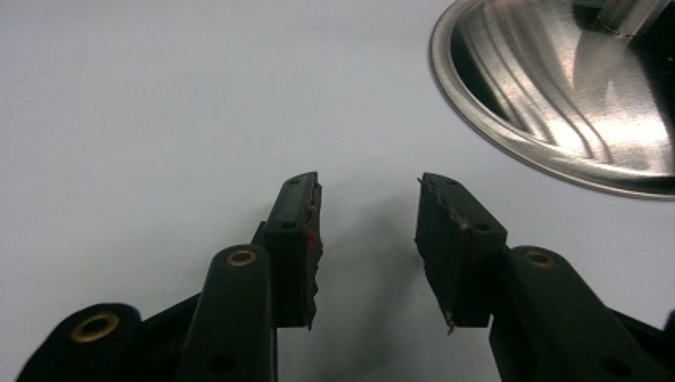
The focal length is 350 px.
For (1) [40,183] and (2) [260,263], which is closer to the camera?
(2) [260,263]

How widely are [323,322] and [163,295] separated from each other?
0.052 m

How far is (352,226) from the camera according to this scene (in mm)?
119

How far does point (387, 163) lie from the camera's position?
0.436 ft

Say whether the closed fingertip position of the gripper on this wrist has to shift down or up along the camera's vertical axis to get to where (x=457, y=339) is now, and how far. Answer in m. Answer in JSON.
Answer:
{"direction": "down", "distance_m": 0.040}

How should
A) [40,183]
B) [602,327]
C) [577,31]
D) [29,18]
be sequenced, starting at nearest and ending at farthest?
[602,327] → [40,183] → [577,31] → [29,18]

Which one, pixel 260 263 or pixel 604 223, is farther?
pixel 604 223

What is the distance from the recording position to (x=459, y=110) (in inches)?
5.64

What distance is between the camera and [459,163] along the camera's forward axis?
0.430 feet

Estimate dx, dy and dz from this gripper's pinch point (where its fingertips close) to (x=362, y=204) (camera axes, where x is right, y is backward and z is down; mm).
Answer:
(-1, -12, 3)

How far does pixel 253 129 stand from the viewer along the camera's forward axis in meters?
0.146

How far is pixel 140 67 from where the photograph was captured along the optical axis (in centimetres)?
17.1

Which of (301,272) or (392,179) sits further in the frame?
(392,179)

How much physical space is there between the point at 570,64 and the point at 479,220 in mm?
123

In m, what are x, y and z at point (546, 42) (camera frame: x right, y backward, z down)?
(0.096, -0.157, -0.069)

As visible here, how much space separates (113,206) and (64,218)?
0.058ft

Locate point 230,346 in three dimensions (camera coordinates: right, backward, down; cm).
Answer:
(-1.4, -4.5, 2.0)

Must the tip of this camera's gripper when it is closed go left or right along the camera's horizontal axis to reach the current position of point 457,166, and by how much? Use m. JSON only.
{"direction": "right", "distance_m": 0.036}

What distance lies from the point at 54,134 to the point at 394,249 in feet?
0.498

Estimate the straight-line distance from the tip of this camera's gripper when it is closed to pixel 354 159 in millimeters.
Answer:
27

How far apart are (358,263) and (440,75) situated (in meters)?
0.094

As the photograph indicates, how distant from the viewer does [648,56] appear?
0.487 ft

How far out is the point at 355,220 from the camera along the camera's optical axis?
121mm

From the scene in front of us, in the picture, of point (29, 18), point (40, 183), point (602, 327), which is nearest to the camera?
point (602, 327)

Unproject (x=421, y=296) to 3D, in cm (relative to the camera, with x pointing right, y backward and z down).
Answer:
(2.6, -10.5, 3.2)

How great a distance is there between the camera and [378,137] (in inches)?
5.51

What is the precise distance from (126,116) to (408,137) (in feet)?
0.406
